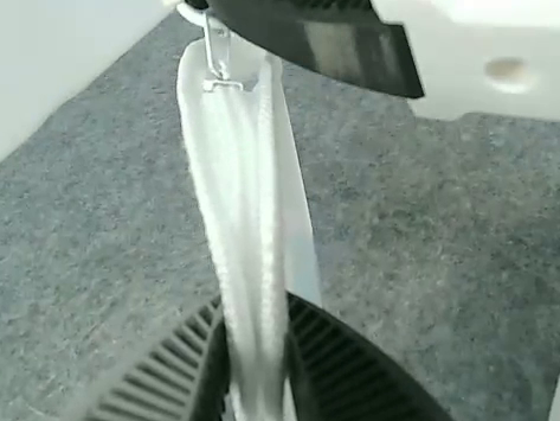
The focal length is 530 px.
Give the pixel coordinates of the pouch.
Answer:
(245,196)

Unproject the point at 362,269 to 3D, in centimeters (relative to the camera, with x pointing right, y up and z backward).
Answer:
(4.8, -3.5, -31.0)

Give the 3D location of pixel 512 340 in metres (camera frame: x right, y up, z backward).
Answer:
(0.117, -0.066, -0.267)

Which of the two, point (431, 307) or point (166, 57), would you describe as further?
point (166, 57)

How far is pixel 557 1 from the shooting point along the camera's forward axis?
7.9 cm

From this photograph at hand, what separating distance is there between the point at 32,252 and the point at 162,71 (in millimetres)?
185

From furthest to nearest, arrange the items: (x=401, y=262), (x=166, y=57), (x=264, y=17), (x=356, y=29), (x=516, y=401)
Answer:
1. (x=166, y=57)
2. (x=401, y=262)
3. (x=516, y=401)
4. (x=264, y=17)
5. (x=356, y=29)

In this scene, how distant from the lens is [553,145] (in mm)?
323

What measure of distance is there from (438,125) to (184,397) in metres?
0.304

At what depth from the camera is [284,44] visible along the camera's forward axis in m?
0.124

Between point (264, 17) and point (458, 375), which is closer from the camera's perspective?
point (264, 17)

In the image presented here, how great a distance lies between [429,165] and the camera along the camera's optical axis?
0.338m

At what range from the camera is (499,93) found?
0.305 ft

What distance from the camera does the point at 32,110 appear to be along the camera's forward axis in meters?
0.483

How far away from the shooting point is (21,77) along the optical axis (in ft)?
1.539

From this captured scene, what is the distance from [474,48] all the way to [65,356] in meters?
0.316

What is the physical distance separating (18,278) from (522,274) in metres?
0.326

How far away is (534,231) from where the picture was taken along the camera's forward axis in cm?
29.5
